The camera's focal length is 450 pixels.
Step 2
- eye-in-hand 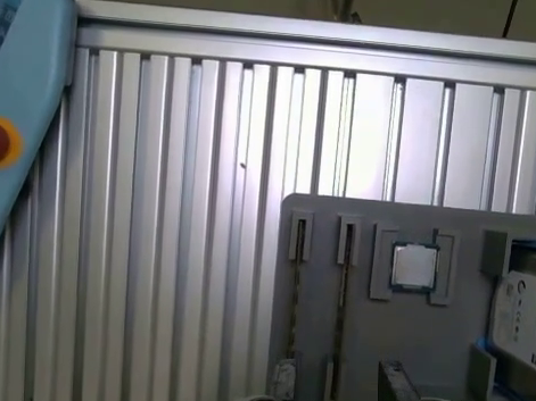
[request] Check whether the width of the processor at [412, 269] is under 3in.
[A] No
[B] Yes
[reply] B
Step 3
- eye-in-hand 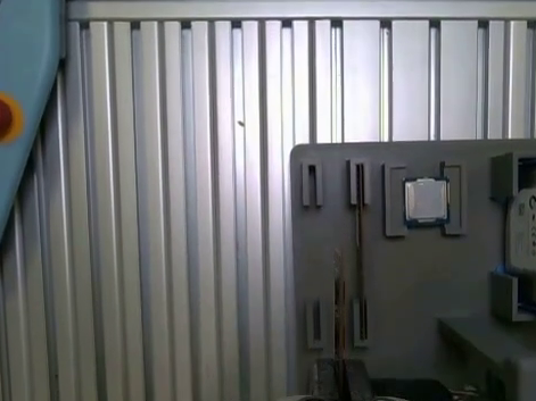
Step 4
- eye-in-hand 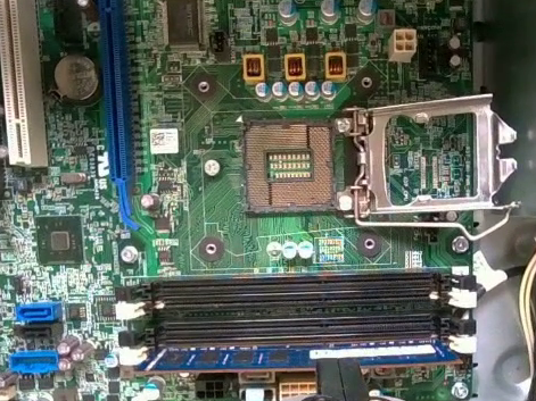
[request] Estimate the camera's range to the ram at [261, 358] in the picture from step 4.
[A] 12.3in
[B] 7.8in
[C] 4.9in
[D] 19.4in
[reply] B
